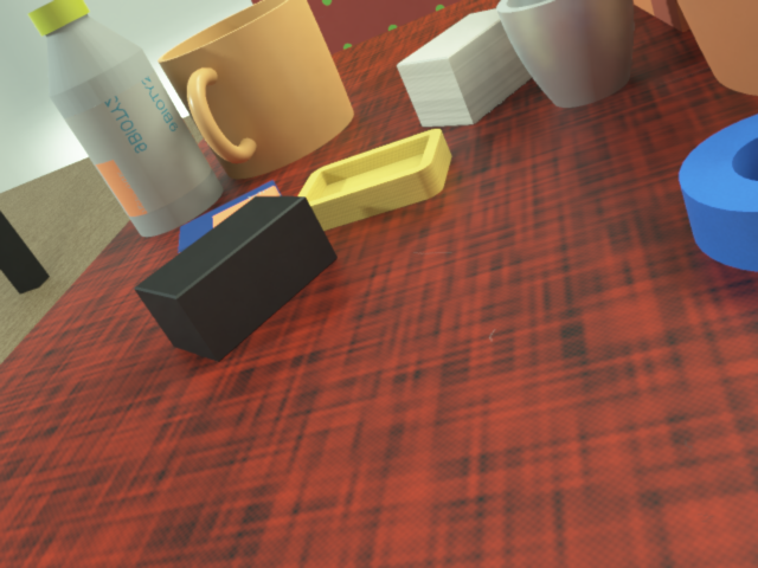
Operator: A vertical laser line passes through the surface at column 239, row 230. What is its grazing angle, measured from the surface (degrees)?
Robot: 90
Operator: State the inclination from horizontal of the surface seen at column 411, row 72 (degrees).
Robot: 90
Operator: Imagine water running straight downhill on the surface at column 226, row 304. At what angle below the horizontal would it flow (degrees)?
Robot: 90
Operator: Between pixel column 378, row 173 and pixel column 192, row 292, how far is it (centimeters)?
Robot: 12.8
